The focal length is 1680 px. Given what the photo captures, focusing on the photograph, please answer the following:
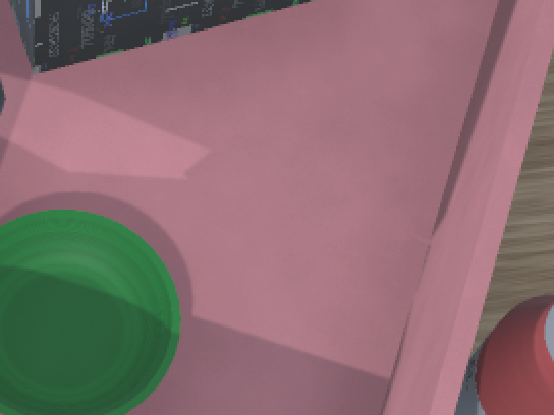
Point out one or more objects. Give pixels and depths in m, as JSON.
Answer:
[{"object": "bottle", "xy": [548, 391], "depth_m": 0.487}]

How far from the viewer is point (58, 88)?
24.65 inches

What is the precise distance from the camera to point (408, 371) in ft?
1.81

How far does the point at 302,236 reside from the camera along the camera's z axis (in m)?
0.62

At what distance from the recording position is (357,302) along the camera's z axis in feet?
2.00

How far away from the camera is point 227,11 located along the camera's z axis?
636 mm

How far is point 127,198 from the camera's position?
2.009ft

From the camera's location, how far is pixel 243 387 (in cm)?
59.0

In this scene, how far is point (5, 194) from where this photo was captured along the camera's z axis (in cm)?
60.6
